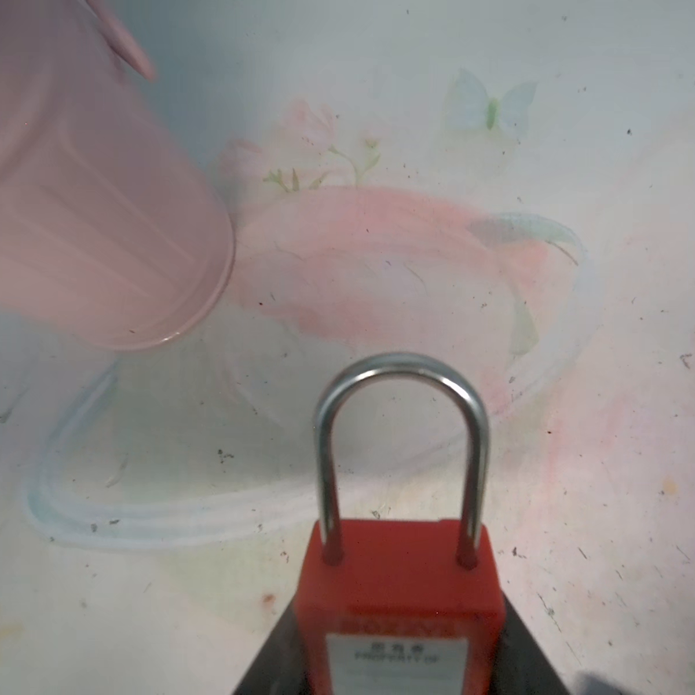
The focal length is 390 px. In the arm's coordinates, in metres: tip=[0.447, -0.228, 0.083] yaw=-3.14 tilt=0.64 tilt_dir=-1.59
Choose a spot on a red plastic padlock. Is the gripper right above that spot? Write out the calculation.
Red plastic padlock: pixel (400, 611)
Going straight down, the gripper lands at: (391, 606)
Offset right in the picture ≈ 0.001 m
Offset up in the picture ≈ 0.007 m
Picture right, in the arm's axes = (cos(yaw), sin(yaw)) = (cos(-3.14), sin(-3.14)) = (-1.000, -0.002)
Picture up, in the arm's axes = (-sin(yaw), cos(yaw)) = (0.002, -1.000)
Move = offset right * picture right + offset up * picture up = 0.001 * (-1.000, -0.002) + 0.007 * (0.002, -1.000) = (-0.001, -0.007) m
New position = tip + move = (0.447, -0.228) + (-0.001, -0.007) = (0.446, -0.235) m
Length of the move = sqrt((-0.001)^2 + (-0.007)^2) = 0.007 m
Lined up (within 0.02 m)? 0.007 < 0.02, so yes
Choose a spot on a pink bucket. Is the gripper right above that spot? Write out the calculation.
Pink bucket: pixel (29, 194)
Going straight down, the gripper lands at: (391, 606)
Offset right in the picture ≈ -0.090 m
Offset up in the picture ≈ 0.093 m
Picture right, in the arm's axes = (cos(yaw), sin(yaw)) = (cos(-3.14), sin(-3.14)) = (-1.000, -0.002)
Picture up, in the arm's axes = (-sin(yaw), cos(yaw)) = (0.002, -1.000)
Move = offset right * picture right + offset up * picture up = -0.090 * (-1.000, -0.002) + 0.093 * (0.002, -1.000) = (0.090, -0.093) m
New position = tip + move = (0.447, -0.228) + (0.090, -0.093) = (0.537, -0.321) m
Length of the move = sqrt(0.090^2 + (-0.093)^2) = 0.129 m
Lined up (within 0.02 m)? 0.129 >= 0.02, so no
